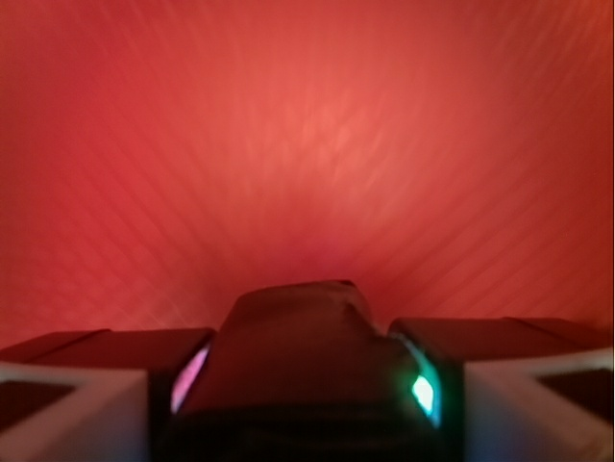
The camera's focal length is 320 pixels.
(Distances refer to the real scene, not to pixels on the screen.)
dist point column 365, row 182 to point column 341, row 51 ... 4.7 centimeters
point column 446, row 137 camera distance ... 11.4 centimeters
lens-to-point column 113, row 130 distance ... 11.6 centimeters
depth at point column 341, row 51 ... 11.0 centimeters
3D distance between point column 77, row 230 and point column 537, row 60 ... 19.0 centimeters
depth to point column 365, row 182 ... 11.8 centimeters
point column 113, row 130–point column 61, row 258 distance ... 5.7 centimeters
